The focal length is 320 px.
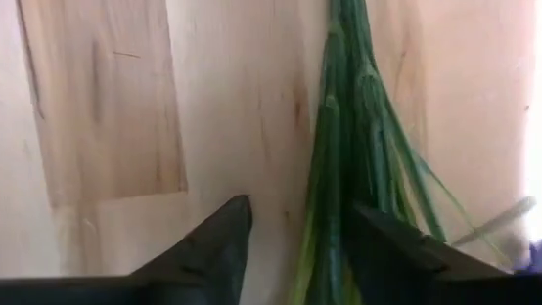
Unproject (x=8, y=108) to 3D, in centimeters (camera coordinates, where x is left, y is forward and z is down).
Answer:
(8.1, 9.6, -1.3)

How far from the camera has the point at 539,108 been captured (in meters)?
0.122

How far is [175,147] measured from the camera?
0.341ft

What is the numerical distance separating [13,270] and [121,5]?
0.091 m

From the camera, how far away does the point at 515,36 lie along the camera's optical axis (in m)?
0.117

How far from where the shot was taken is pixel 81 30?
0.097m

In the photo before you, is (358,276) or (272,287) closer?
(358,276)

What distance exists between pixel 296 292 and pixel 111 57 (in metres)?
0.102

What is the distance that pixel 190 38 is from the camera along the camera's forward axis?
101 millimetres

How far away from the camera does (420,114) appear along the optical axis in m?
0.115

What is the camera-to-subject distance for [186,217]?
0.107m

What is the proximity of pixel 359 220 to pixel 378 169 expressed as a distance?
0.030m

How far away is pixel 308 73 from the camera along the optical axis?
0.108m

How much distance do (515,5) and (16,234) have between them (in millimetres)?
190

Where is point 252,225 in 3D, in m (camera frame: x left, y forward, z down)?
(0.006, 0.110, 0.025)

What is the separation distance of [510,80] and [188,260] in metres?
0.130

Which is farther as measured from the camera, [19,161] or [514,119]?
[514,119]

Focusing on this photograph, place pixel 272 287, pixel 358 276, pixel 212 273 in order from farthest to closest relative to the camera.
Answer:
pixel 272 287 → pixel 358 276 → pixel 212 273

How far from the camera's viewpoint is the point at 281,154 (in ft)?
0.358

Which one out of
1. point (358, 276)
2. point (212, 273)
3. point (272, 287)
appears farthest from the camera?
point (272, 287)

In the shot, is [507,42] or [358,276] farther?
[507,42]

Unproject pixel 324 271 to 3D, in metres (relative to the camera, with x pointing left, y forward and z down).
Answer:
(-0.019, 0.113, 0.042)

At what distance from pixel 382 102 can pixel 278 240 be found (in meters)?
0.061
